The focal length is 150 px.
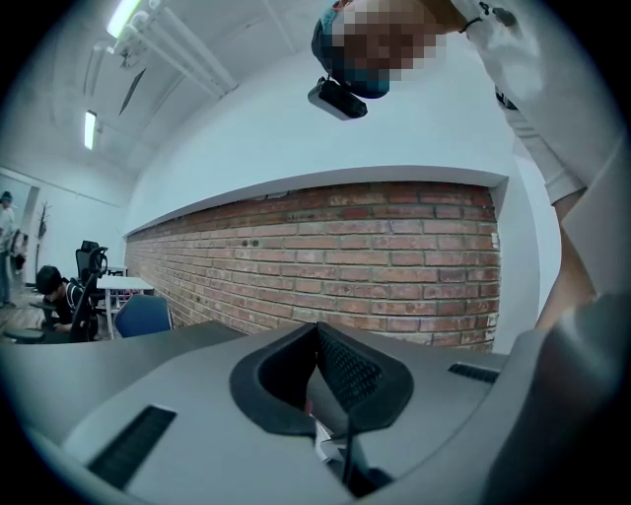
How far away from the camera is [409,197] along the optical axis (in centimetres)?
50.4

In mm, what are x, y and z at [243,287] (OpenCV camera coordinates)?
(-350, 177, 667)

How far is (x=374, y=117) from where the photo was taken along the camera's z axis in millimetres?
450

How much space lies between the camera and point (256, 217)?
70.2 cm

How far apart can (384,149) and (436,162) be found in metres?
0.179

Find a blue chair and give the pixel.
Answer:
(141, 316)

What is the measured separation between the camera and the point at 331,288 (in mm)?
541

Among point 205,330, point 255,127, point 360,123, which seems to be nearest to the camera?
point 360,123

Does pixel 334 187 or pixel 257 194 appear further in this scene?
pixel 257 194

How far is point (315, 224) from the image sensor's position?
60.0 centimetres

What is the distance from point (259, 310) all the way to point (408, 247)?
66.1 centimetres

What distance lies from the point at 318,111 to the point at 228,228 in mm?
752

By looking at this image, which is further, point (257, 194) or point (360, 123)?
point (257, 194)

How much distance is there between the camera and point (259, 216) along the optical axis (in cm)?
69.8

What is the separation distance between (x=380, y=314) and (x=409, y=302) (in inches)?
4.40

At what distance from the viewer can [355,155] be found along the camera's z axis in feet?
1.471

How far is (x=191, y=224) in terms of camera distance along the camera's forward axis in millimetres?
909

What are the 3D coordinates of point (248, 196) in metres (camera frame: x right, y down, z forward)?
(-0.331, -0.269, 0.680)
